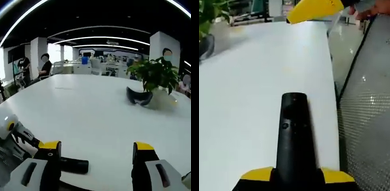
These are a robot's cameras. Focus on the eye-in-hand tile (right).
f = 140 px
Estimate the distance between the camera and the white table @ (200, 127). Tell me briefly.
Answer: It's about 16.9 centimetres away.
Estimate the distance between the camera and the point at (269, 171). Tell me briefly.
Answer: It's about 9.1 centimetres away.
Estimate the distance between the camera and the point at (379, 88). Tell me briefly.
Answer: It's about 16.1 centimetres away.
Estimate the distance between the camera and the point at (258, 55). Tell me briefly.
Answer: It's about 39.5 centimetres away.
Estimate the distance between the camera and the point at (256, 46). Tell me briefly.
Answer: It's about 48.0 centimetres away.
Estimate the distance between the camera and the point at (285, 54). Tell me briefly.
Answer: It's about 38.5 centimetres away.
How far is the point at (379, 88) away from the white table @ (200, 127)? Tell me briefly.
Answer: roughly 26.2 centimetres
